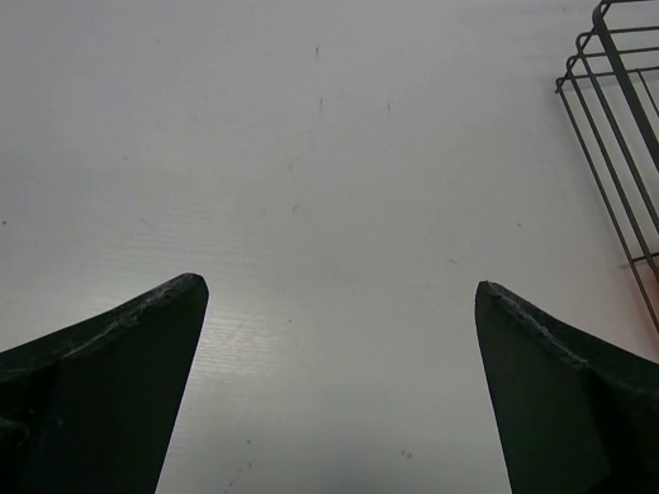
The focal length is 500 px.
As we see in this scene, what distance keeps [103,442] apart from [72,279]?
31.0 centimetres

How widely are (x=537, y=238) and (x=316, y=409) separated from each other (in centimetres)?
24.7

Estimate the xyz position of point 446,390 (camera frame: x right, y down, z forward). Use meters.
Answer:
(0.093, 0.114, 0.392)

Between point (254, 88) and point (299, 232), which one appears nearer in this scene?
point (299, 232)

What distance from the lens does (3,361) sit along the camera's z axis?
0.283 ft

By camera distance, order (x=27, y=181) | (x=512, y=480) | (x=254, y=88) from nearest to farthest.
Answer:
(x=512, y=480) → (x=27, y=181) → (x=254, y=88)

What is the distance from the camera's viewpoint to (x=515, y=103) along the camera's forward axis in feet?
1.585

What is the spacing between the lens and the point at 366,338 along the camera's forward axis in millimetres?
393

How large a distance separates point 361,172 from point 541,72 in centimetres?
23.5

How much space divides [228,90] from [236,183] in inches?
3.46

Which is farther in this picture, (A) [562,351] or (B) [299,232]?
(B) [299,232]

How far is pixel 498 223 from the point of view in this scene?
43.9cm

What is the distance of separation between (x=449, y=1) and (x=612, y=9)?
0.677 feet

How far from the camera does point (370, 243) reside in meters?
0.416

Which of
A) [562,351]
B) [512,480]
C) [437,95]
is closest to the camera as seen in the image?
[562,351]

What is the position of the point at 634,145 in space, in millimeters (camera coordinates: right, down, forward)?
(317, -106, 494)

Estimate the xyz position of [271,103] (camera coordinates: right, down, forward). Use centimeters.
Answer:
(-5.0, -12.7, 43.9)

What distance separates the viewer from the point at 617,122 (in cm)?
50.1

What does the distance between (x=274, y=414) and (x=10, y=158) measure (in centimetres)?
27.9

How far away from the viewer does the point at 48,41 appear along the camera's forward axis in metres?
0.422

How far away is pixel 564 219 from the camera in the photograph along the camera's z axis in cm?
45.3

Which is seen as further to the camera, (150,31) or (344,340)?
(150,31)

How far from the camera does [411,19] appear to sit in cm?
49.2
